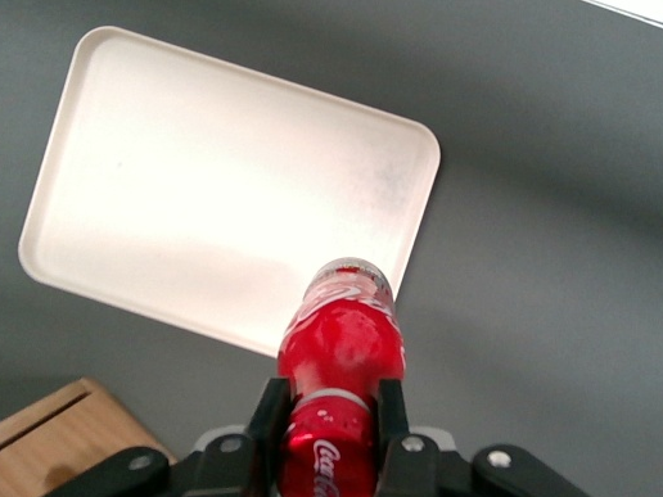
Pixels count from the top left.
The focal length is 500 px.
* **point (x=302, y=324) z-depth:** 18.0 centimetres
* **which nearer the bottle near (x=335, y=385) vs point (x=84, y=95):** the bottle near (x=335, y=385)
